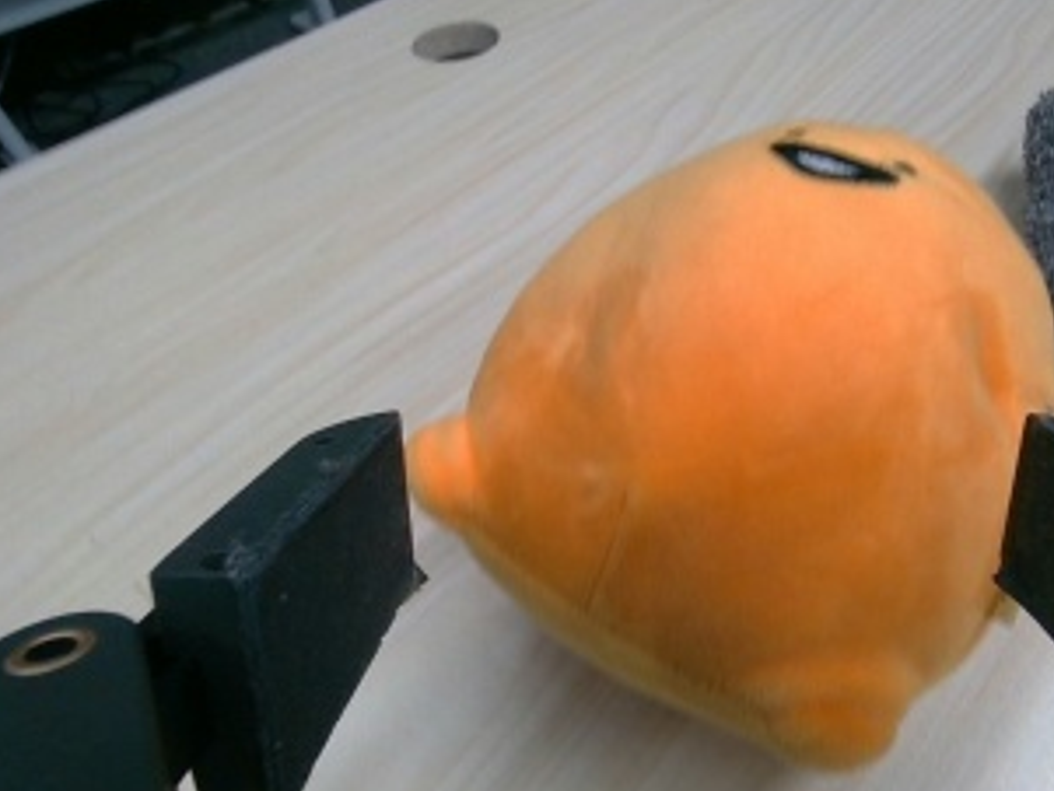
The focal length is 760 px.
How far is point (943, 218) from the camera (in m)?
0.118
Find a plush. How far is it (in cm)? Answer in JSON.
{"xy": [740, 418], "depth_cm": 10.2}
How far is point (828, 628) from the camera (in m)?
0.127
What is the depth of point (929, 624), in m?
0.130
